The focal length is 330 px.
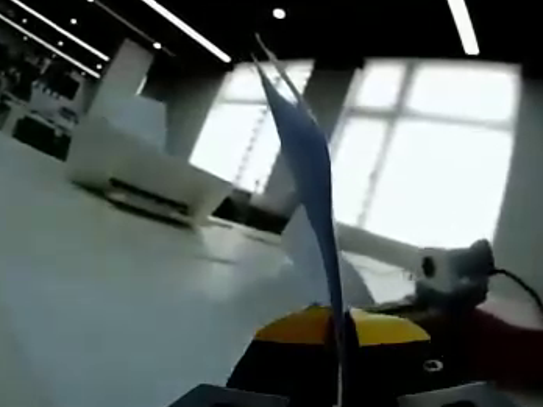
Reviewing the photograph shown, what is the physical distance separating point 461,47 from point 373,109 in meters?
1.110

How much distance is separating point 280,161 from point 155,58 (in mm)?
4205

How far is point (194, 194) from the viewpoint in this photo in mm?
875

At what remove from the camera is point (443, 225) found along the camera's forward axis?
229.2 cm

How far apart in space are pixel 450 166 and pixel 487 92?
30.52 inches

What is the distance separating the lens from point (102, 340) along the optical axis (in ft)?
0.617

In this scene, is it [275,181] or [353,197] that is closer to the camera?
[353,197]

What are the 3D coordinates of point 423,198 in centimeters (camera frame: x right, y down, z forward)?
(122.1, -1.7, 246.0)

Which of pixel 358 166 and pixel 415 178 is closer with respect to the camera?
pixel 415 178

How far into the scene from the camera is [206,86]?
17.095 feet

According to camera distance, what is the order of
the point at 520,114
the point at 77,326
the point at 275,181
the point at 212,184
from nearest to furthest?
the point at 77,326
the point at 212,184
the point at 520,114
the point at 275,181

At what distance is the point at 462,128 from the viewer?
2.367m

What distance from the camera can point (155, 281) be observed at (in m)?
0.349

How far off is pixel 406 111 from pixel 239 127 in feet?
7.417

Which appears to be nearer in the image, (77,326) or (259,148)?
(77,326)

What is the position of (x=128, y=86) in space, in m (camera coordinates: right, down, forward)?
(-2.652, -1.962, 5.265)

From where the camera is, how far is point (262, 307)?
40.8 cm

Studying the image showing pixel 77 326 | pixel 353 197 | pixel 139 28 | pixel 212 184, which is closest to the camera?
pixel 77 326

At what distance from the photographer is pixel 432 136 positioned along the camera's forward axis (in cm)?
253.5

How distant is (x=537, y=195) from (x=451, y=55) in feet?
5.330

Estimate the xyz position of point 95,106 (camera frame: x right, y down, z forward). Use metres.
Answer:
(-3.074, -1.490, 4.881)

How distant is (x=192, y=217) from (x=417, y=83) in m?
2.717

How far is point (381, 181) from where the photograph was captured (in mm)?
2754
